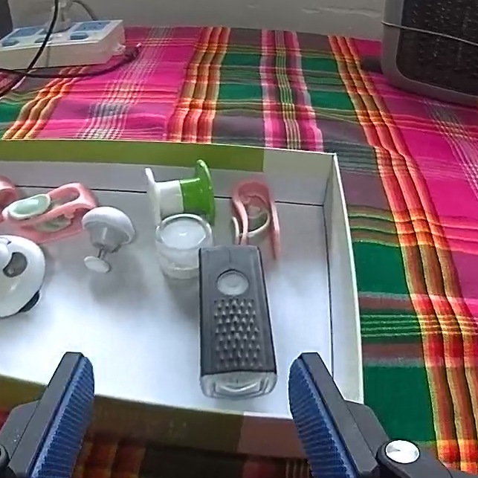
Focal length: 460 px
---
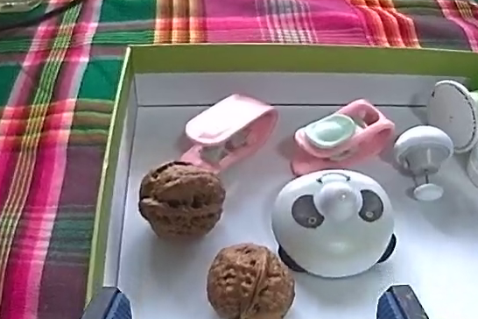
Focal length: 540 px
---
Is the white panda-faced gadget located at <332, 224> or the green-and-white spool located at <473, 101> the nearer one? white panda-faced gadget
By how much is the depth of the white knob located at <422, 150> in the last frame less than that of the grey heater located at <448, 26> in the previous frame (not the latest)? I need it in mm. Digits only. 86
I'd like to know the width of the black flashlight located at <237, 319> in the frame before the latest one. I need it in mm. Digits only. 27
